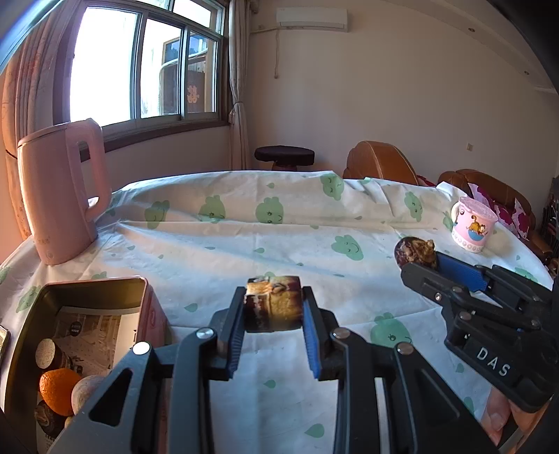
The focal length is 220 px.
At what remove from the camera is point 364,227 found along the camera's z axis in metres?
0.336

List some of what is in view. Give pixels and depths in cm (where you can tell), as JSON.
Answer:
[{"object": "worktop", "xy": [245, 244], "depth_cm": 28.1}, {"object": "kettle", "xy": [59, 196]}, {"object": "window", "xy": [147, 66]}]

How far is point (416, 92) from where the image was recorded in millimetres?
1553

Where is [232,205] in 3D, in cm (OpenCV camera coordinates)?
(-6.6, -5.4, 33.2)

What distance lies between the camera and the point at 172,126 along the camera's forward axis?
127.9cm

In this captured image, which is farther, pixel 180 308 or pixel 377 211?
pixel 377 211

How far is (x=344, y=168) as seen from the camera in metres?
2.271

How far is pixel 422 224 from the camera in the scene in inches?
13.72

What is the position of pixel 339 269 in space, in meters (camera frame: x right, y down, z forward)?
(0.079, 0.037, 0.245)

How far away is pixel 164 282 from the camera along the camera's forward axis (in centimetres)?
21.3

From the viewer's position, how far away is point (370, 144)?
1277 millimetres

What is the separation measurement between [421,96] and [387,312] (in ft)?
8.729

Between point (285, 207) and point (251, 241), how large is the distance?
0.086m

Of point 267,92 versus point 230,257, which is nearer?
point 230,257

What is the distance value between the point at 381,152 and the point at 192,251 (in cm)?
137.5

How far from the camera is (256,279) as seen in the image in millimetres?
115

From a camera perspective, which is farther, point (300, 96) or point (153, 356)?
point (300, 96)

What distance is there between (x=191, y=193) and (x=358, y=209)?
283 mm
